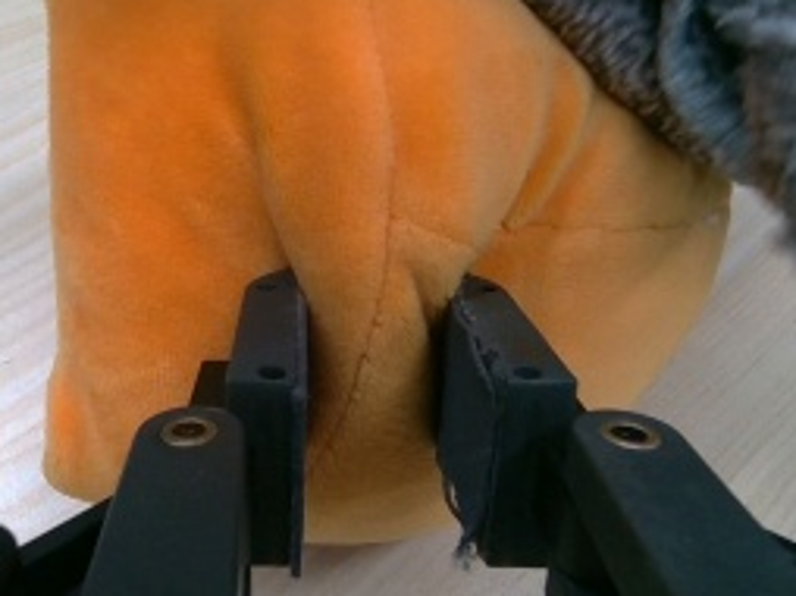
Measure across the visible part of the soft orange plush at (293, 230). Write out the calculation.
Real size ≈ 12.2 cm
Opposite edges: (54, 230), (722, 230)
Apparent size = 722 − 54 = 668 px
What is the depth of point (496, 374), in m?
0.076
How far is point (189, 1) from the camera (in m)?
0.103
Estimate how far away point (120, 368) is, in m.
0.103
